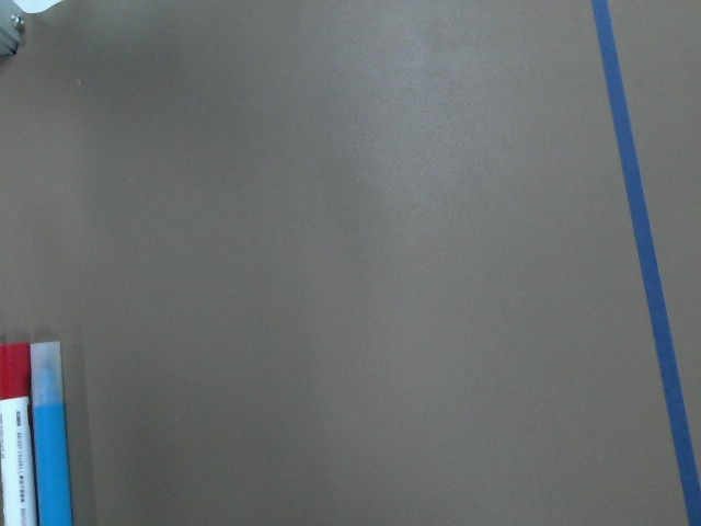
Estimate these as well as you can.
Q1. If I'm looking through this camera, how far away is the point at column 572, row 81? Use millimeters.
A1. 320 mm

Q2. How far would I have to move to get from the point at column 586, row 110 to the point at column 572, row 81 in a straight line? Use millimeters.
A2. 21 mm

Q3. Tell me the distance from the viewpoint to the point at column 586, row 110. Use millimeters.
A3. 317 mm

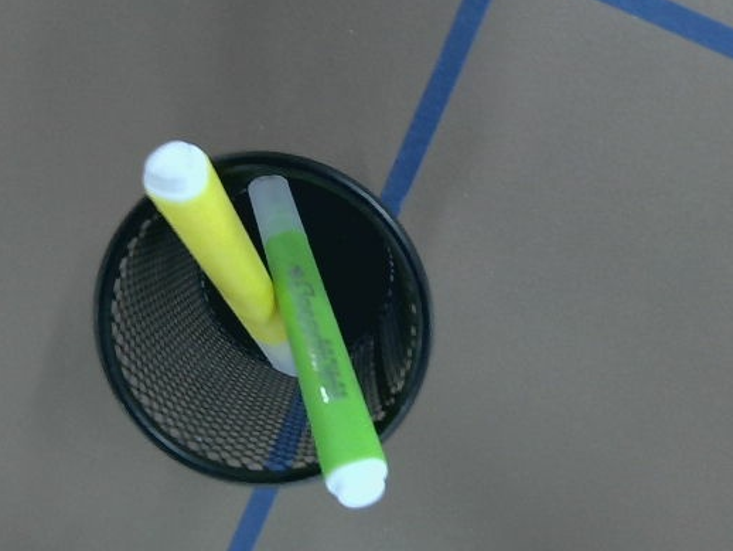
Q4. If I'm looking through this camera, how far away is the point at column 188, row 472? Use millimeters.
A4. 281 mm

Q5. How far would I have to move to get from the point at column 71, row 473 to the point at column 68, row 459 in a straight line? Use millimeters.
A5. 7 mm

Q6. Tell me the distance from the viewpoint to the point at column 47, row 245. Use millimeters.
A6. 263 mm

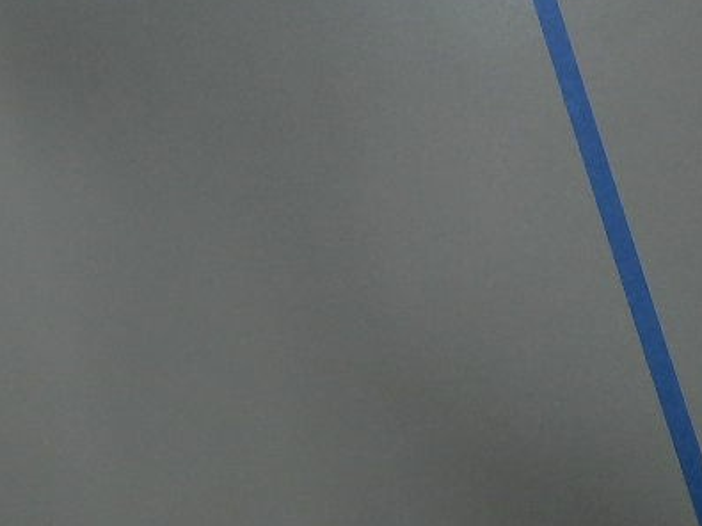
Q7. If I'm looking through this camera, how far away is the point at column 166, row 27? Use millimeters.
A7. 390 mm

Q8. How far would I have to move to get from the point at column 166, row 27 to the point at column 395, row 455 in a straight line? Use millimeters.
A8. 229 mm

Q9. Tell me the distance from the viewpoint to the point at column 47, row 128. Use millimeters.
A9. 401 mm

